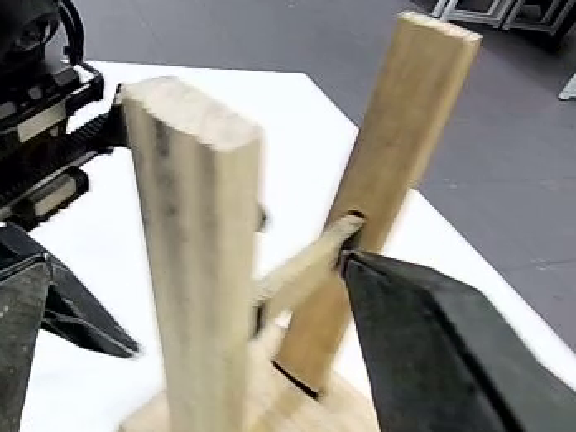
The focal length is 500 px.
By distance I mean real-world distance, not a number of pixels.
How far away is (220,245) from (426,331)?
0.252 ft

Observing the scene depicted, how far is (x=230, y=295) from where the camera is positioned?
15.7 centimetres

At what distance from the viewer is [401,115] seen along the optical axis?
7.87 inches

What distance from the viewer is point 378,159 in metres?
0.213

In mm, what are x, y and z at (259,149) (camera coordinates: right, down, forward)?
(-8, -17, 130)

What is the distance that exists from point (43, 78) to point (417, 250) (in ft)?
1.348

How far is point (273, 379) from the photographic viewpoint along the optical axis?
12.61 inches

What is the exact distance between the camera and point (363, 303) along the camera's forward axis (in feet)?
0.324

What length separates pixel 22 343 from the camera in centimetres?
8.2

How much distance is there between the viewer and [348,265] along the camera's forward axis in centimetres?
10.4

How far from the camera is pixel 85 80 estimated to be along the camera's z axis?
0.195 m

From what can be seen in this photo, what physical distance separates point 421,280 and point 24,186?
0.553 feet

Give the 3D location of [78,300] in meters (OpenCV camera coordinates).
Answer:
(-0.072, 0.029, 0.163)

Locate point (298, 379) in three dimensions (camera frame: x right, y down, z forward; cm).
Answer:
(0.6, 10.3, 31.8)

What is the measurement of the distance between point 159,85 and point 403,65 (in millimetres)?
96

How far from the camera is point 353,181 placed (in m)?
0.224
